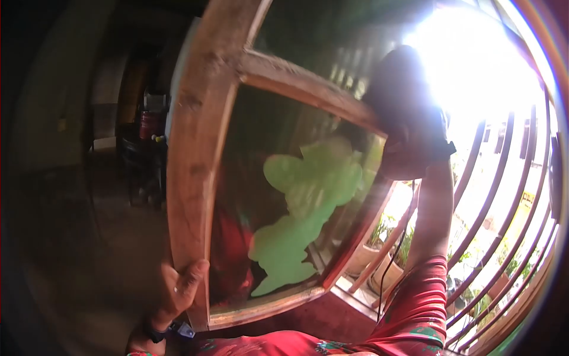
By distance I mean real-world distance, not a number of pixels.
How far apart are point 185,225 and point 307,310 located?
0.695 metres

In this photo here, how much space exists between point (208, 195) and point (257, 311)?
38.1 cm

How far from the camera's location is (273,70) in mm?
136

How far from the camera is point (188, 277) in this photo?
179 mm

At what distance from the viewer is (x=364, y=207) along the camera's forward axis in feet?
1.375

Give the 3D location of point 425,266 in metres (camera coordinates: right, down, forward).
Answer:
(0.203, 0.127, 0.182)

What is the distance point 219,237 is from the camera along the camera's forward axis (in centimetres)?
39.0

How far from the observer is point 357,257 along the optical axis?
0.670 m

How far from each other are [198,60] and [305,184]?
20.4 cm

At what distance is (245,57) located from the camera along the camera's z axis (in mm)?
119

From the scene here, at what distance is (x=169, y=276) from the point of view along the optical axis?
16.9 cm

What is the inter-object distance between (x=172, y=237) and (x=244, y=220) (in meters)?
0.309

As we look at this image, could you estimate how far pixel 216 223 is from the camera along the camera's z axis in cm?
39.5

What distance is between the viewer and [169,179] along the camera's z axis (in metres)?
0.135

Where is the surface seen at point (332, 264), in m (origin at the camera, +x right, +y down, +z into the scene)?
(0.139, 0.252, 0.483)

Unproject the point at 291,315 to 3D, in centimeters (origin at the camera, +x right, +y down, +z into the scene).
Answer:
(2.9, 63.3, 67.2)
